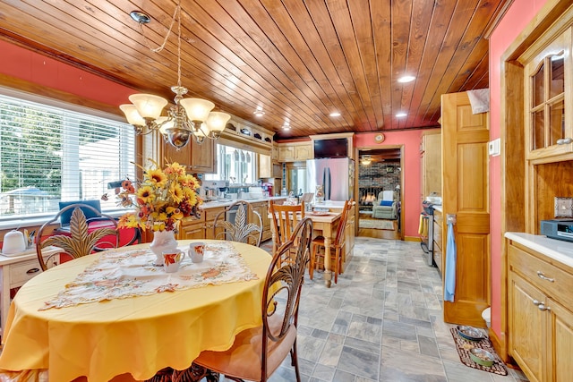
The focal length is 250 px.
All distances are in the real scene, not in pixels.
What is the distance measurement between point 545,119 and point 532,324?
115cm

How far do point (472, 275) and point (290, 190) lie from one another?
190 inches

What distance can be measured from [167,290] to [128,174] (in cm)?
263

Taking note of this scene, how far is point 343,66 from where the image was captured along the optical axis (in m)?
2.59

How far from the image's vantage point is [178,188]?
135 cm

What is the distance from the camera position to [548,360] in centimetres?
120

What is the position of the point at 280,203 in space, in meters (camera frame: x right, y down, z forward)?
(-0.13, 0.27, 5.43)

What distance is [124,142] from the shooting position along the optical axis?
3129mm

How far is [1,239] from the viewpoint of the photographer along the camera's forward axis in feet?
6.62

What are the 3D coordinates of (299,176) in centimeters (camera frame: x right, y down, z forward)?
(33, -37, 633)

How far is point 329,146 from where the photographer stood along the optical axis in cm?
582

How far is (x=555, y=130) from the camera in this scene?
1359 millimetres

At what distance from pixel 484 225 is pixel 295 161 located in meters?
4.64

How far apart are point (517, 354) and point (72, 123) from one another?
4.14 m

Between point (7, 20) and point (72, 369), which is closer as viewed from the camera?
point (72, 369)

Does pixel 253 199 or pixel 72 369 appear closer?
pixel 72 369

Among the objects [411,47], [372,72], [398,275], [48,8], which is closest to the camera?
[48,8]

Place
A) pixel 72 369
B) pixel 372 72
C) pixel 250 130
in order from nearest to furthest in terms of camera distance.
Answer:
pixel 72 369 → pixel 372 72 → pixel 250 130

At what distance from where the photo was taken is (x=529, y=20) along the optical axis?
143cm

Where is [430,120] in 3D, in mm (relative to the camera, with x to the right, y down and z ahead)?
(2751, -1354, 4758)

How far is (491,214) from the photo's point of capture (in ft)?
6.37

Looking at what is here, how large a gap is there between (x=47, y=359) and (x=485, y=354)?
2395 mm

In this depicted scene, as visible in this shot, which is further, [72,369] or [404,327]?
[404,327]
